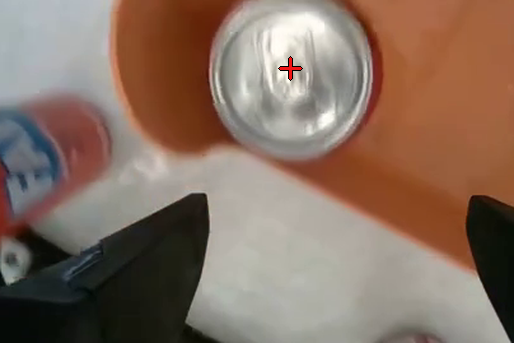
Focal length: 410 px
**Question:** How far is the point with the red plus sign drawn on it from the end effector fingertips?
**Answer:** 5.7 cm from the fingertips.

